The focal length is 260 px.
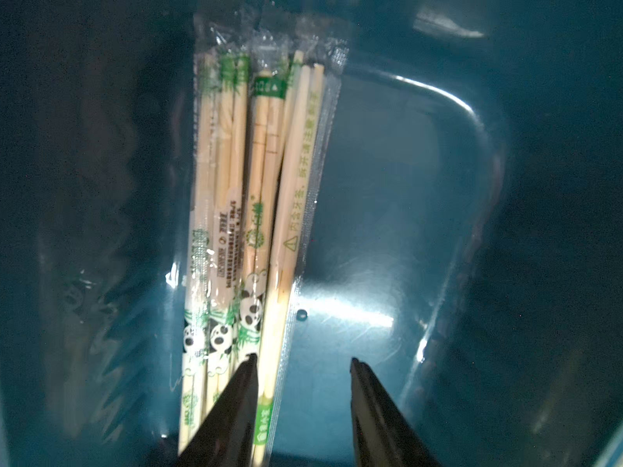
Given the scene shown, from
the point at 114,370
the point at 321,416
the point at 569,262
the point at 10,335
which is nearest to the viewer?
the point at 10,335

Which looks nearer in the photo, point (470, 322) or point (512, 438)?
point (512, 438)

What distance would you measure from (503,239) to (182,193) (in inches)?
5.36

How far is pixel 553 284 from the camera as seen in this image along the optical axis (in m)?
0.090

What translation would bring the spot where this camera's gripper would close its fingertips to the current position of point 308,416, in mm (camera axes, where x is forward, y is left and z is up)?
(51, -2, -46)

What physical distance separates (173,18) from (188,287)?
9.4 centimetres

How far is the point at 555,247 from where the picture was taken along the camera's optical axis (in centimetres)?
9.1

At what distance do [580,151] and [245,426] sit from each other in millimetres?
133

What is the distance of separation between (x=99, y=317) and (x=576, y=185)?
0.168 m

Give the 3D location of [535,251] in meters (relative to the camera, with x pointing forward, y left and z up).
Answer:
(0.097, -0.080, -0.006)

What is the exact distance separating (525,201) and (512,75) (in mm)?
42

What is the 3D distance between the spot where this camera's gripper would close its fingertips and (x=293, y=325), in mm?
36

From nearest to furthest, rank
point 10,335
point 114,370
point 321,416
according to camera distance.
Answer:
point 10,335, point 114,370, point 321,416

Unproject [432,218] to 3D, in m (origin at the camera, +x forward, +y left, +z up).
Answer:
(0.118, -0.053, 0.006)

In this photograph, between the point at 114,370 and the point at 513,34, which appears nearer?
the point at 513,34

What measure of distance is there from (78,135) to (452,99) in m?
0.129

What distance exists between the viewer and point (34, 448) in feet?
0.250

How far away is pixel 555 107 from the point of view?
8.5 centimetres

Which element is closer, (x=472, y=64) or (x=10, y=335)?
(x=10, y=335)

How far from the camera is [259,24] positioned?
0.087m

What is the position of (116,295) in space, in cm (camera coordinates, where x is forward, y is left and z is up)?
(9.9, 7.7, -2.3)

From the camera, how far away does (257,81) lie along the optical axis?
9.3 cm

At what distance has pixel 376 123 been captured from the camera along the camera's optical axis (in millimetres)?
108

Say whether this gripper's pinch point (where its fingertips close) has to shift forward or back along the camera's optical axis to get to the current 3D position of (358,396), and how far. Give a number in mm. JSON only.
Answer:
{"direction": "back", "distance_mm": 17}

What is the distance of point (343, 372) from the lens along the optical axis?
0.140 meters

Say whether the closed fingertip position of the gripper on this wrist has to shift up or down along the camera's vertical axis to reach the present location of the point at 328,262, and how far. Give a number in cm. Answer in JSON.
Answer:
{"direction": "up", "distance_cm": 3.7}

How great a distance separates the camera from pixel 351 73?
0.337 ft
